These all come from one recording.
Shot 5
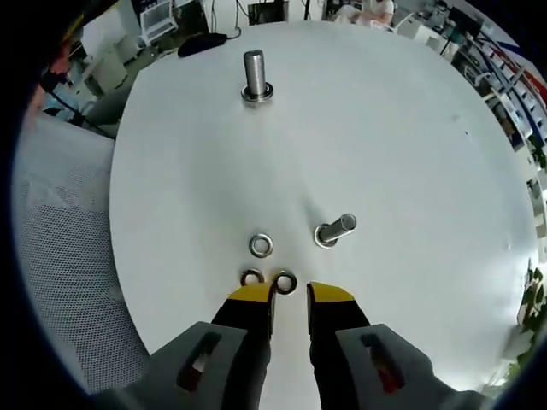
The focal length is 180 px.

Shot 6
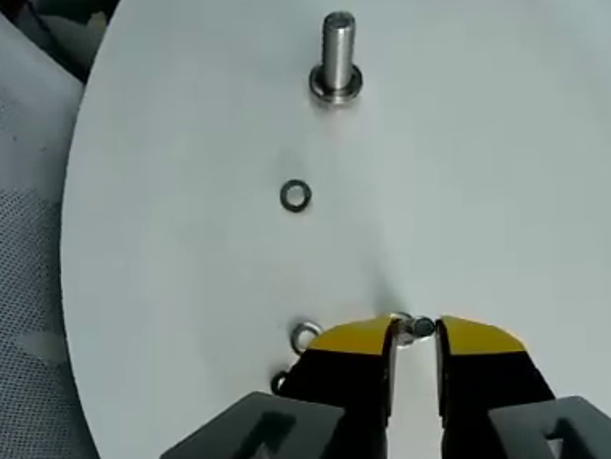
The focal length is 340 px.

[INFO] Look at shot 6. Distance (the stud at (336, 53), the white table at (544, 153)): 17cm
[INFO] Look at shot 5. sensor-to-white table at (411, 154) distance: 17cm
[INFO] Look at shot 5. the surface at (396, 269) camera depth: 14cm
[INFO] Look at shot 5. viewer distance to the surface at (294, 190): 16cm
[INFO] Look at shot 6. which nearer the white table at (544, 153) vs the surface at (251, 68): The white table at (544, 153)
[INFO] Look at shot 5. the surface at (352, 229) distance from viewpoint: 9cm
